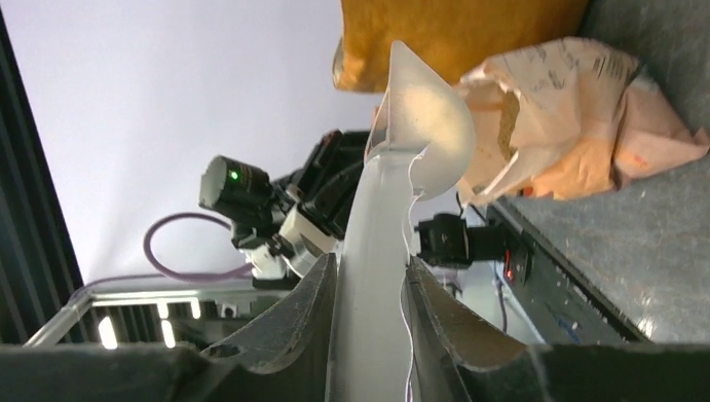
- If I'm looking through this camera, how far away is point 374,340?
- Approximately 12.3 cm
- Point 126,73 or point 672,74: which one is farther away from the camera?
- Point 126,73
- How much distance lies between point 374,340 and point 126,73, point to point?
- Approximately 98.0 cm
